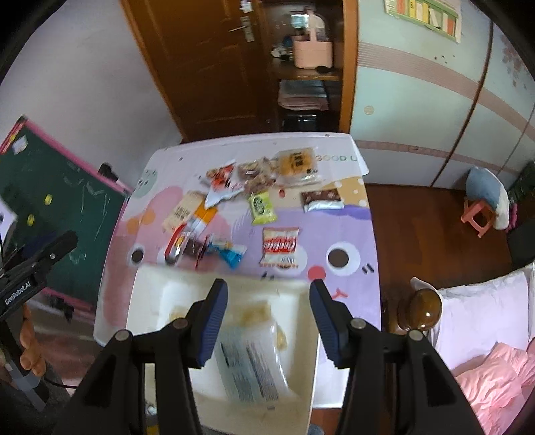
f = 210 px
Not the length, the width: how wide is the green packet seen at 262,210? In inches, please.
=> 1.7 in
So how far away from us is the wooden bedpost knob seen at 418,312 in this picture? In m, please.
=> 0.371 m
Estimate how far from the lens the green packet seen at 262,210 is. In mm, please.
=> 412 mm
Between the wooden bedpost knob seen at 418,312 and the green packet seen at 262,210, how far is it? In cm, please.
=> 45.0 cm
